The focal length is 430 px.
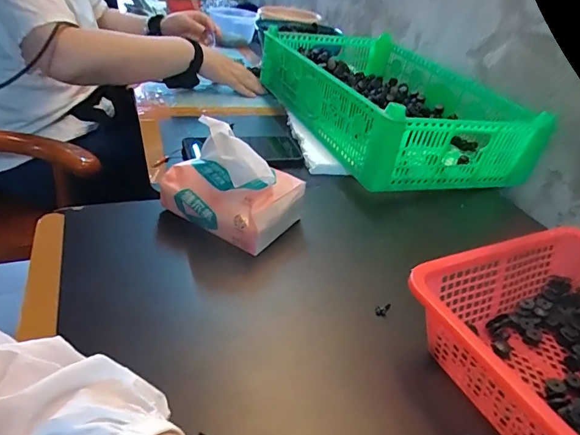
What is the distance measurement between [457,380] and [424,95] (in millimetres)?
627

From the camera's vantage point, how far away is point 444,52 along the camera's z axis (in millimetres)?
878

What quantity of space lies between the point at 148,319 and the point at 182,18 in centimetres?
72.0

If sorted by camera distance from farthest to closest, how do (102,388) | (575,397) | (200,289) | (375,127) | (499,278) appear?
(375,127) → (200,289) → (499,278) → (575,397) → (102,388)

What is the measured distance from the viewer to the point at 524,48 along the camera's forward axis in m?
0.690

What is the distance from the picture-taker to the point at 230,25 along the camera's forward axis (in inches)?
45.97

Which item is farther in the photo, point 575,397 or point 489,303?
point 489,303

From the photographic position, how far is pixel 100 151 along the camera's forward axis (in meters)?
0.948

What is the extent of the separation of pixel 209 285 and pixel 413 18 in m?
0.790

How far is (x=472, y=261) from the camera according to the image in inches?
14.15

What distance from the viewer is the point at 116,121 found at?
100.7 centimetres

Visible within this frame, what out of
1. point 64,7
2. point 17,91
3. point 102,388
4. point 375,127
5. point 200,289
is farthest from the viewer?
point 17,91

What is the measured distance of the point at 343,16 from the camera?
1196 mm

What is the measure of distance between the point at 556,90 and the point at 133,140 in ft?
2.677

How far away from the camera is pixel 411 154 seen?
550mm

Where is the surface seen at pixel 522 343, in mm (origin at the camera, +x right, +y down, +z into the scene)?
(207, 112, 378)

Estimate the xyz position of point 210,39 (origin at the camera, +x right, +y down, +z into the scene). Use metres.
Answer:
(-0.195, -0.440, 1.052)

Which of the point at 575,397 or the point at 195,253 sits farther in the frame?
the point at 195,253

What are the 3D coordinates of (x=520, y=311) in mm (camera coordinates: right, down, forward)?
(218, 89, 403)

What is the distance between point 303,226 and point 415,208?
165 mm

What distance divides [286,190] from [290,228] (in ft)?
0.186

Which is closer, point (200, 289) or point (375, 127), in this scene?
point (200, 289)

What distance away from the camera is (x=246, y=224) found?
43.0 centimetres
